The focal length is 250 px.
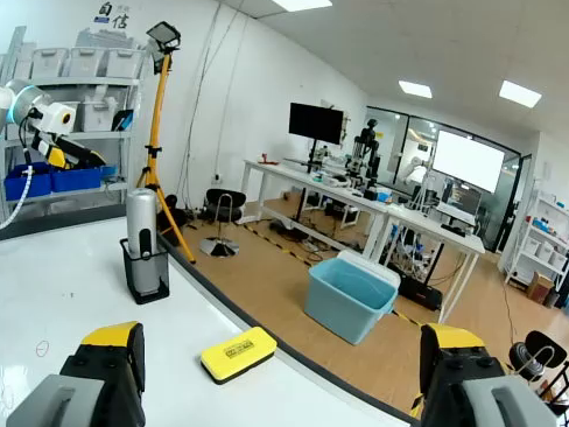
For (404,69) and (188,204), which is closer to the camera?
(188,204)

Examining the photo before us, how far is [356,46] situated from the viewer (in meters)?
2.853

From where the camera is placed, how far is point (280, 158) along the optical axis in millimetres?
3832

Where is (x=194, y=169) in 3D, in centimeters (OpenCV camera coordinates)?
(-106.2, -52.1, 273.4)

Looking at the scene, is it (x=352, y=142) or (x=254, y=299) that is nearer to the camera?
(x=254, y=299)

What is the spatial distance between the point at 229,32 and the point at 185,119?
1.234 meters

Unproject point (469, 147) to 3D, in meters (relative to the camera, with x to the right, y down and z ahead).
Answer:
(1.478, -0.541, 1.510)

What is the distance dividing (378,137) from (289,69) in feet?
10.243

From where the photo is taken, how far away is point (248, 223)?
9.488 feet

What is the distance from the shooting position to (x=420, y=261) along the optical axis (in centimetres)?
250.0

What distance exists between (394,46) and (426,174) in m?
1.808

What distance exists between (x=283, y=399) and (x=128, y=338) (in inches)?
11.08

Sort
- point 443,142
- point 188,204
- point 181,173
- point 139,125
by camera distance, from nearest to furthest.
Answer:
point 443,142 → point 139,125 → point 181,173 → point 188,204

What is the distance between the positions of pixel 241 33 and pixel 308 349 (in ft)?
11.003

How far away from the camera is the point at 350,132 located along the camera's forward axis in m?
5.242

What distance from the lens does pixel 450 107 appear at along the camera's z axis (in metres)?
3.949

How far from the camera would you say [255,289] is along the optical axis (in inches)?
67.80

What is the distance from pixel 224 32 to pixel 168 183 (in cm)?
193.8

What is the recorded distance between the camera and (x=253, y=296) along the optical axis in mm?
1645

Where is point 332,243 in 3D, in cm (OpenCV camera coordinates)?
(50.1, 30.6, 250.2)

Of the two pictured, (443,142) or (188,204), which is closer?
(443,142)

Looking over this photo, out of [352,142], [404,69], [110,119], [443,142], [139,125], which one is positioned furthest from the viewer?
[352,142]

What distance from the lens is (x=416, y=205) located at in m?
2.316
